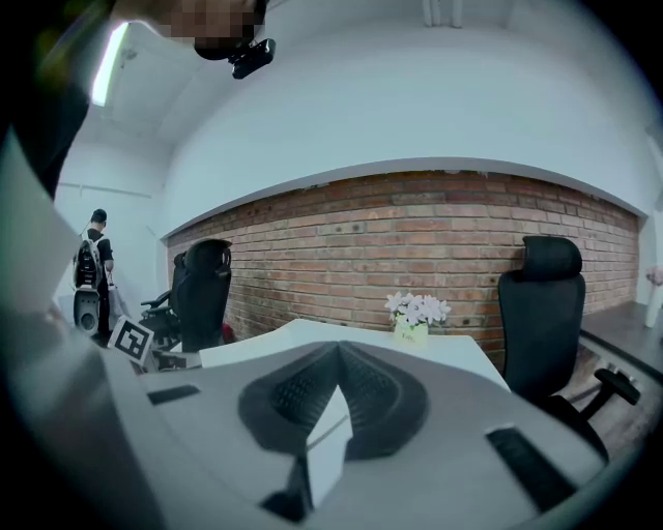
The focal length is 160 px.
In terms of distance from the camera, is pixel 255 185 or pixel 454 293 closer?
pixel 454 293

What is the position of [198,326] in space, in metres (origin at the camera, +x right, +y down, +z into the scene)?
(-0.704, 0.320, 0.611)

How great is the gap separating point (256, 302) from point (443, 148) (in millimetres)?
1276

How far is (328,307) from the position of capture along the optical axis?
0.772 metres

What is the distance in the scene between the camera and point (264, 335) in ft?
1.938

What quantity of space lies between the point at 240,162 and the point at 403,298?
1.173 metres

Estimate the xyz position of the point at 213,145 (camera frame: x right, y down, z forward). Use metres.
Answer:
(-1.060, -1.024, 0.947)

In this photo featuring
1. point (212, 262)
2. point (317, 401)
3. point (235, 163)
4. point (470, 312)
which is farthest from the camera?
point (235, 163)

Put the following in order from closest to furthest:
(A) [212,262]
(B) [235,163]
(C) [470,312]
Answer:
(C) [470,312] < (A) [212,262] < (B) [235,163]

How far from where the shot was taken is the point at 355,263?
0.717 meters

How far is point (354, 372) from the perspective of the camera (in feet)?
0.284

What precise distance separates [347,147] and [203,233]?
4.918 feet

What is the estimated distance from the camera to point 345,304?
2.431 ft

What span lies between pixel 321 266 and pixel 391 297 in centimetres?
38.5

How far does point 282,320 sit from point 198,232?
1329 millimetres

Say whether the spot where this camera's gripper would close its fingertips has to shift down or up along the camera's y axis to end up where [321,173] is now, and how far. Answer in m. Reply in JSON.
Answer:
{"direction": "up", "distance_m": 0.444}

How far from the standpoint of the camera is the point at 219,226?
111.4cm

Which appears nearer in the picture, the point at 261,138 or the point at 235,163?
the point at 261,138

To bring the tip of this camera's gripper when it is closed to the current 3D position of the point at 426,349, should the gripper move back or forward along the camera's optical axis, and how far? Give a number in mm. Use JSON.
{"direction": "forward", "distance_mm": 357}

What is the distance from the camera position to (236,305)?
1.049 metres

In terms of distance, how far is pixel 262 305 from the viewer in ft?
3.089

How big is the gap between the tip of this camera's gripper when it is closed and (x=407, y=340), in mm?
516

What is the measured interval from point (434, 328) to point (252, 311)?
1.088 m

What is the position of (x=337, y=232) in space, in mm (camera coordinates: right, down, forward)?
(3, -152, 745)

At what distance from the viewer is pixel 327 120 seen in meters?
0.589

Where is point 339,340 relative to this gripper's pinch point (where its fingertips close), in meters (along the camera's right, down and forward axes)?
(0.017, 0.247, 0.471)

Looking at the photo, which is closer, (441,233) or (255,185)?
(441,233)
